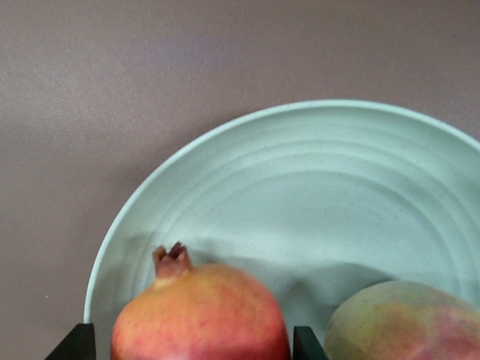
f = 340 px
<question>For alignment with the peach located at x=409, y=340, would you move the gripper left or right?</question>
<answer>right</answer>
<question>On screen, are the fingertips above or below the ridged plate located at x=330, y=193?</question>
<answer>below</answer>
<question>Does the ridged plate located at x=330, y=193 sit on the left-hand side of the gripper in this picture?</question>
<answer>nope</answer>
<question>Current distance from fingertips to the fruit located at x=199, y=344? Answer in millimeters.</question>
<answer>approximately 45 mm</answer>
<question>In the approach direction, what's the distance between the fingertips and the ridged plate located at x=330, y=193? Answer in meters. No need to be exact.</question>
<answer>approximately 0.01 m</answer>
